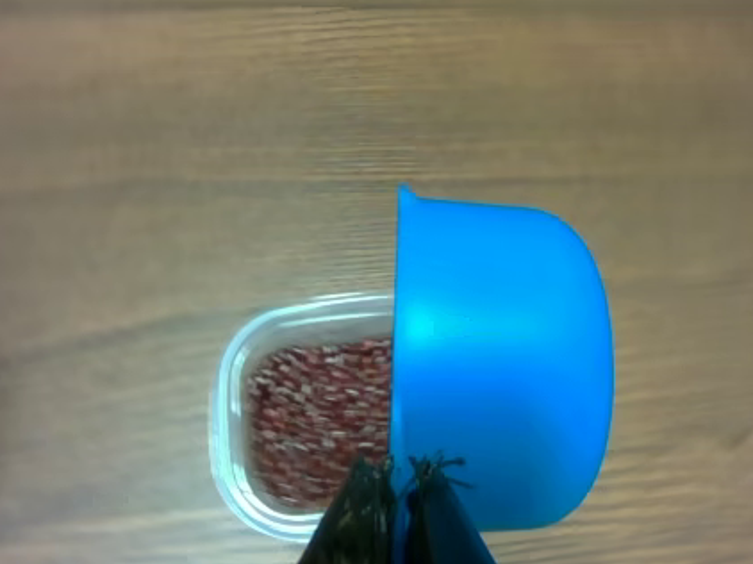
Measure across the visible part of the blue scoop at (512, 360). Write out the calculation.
Actual span ≈ 4.1 cm
Endpoints: (394, 357), (612, 364)
Apparent span = √((612 − 394)² + (364 − 357)²) = 218 px
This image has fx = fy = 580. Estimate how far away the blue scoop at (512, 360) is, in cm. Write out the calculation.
Depth = focal length × actual span ÷ apparent span = 580 × 4.1 ÷ 218 = 10.9 cm
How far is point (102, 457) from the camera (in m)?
0.330
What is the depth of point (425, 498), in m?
0.078
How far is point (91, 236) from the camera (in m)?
0.377
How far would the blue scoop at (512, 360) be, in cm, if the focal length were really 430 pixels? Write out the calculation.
Depth = focal length × actual span ÷ apparent span = 430 × 4.1 ÷ 218 = 8.1 cm
